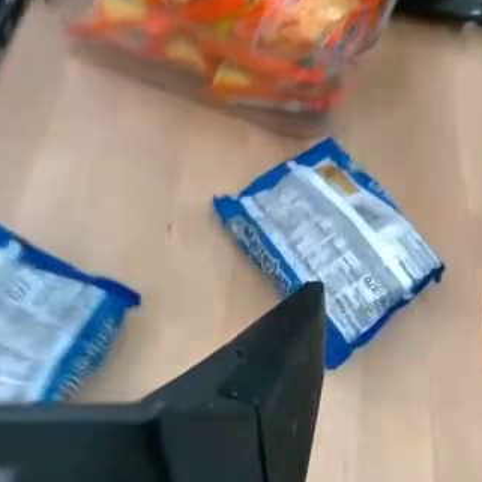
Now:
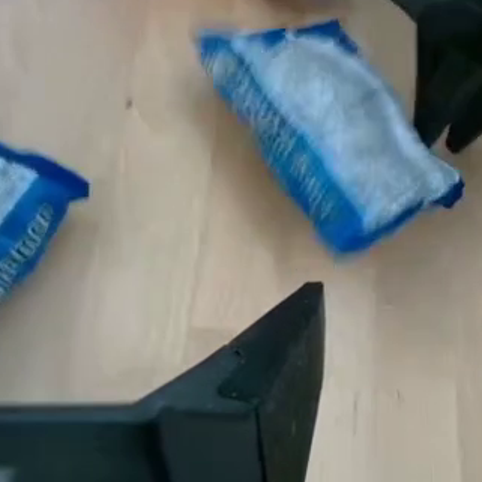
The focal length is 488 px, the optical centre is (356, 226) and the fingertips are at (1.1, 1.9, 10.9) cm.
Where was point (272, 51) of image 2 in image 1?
[277, 188]
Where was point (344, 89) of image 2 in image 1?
[339, 199]
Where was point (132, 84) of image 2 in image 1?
[172, 210]
